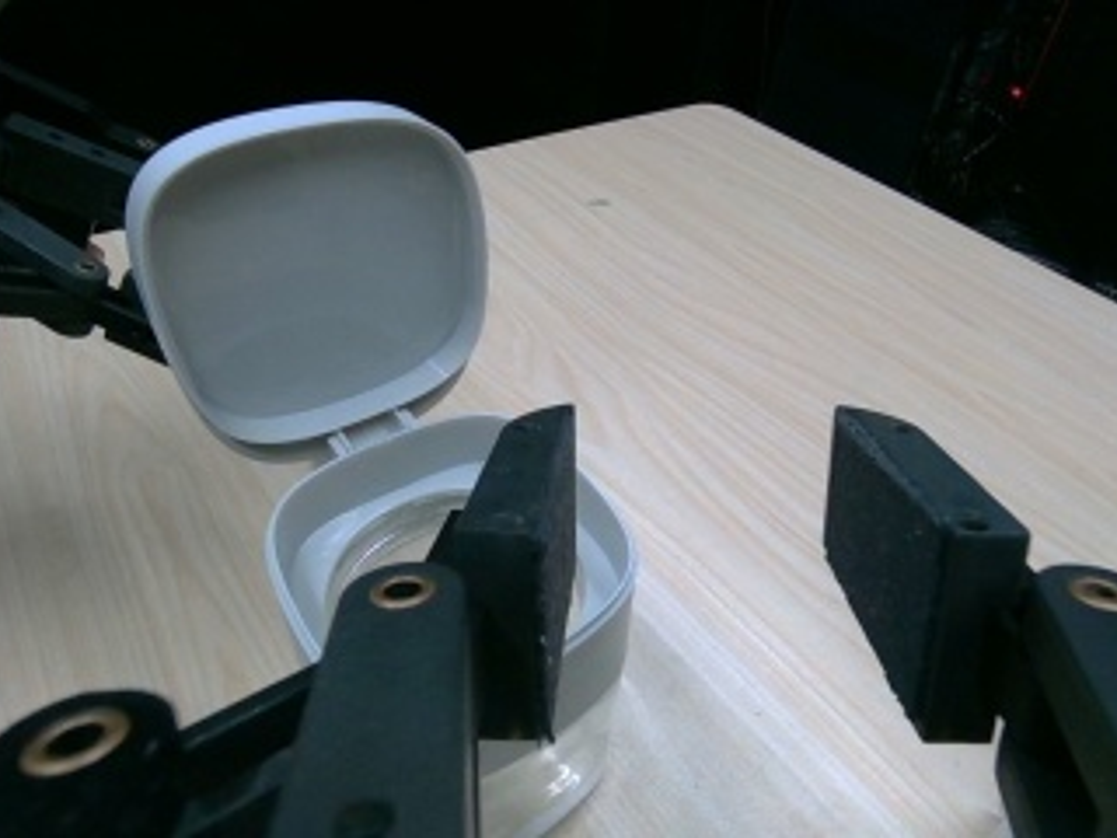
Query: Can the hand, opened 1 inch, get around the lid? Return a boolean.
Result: False
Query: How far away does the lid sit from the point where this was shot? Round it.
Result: 7 inches.
